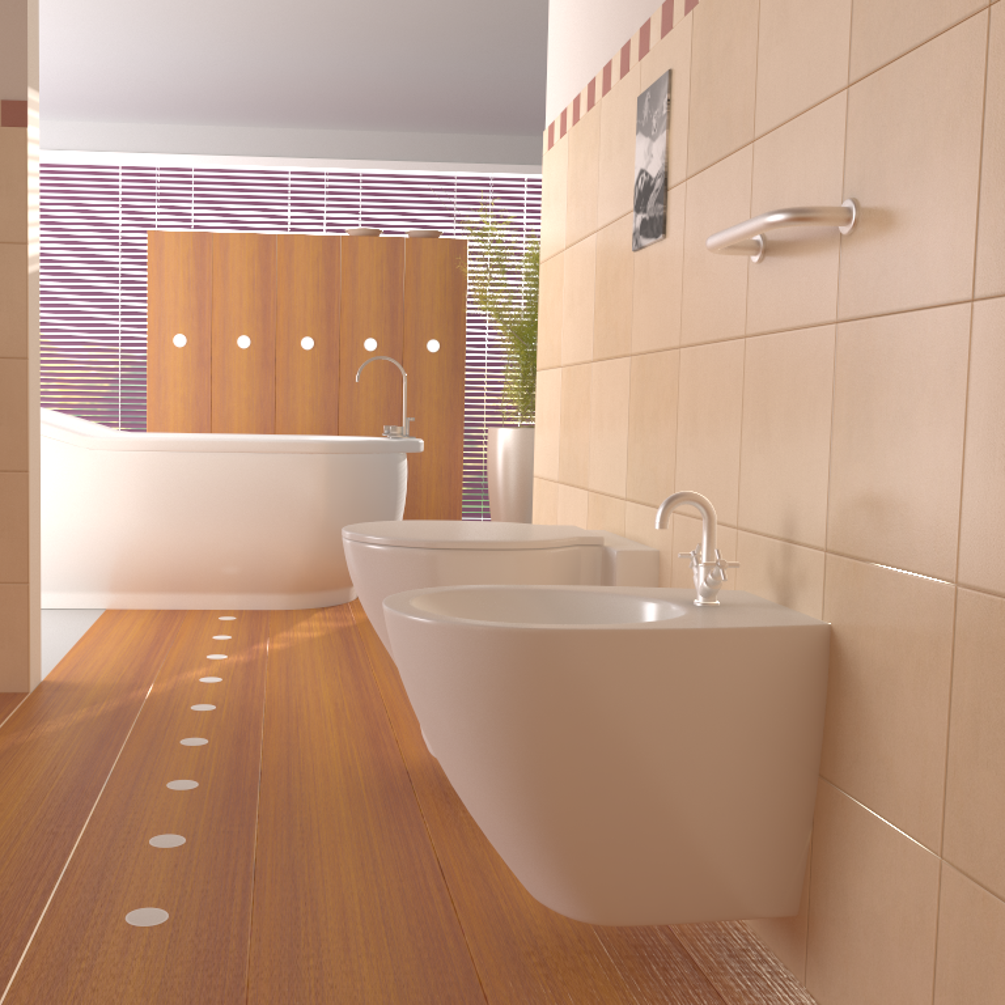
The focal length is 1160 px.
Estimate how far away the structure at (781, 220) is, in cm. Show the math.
Opposite edges: (708, 249), (858, 202)
Physical size: about 19.4 cm
Apparent size = sqrt((858 - 708)^2 + (249 - 202)^2) = 157 px
Distance from the camera = focal length * physical size / apparent size = 1160 * 19.4 / 157 = 143.3 cm
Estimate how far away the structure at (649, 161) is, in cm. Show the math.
Opposite edges: (654, 81), (648, 245)
Physical size: about 28.6 cm
Apparent size = sqrt((654 - 648)^2 + (245 - 81)^2) = 164 px
Distance from the camera = focal length * physical size / apparent size = 1160 * 28.6 / 164 = 202.3 cm
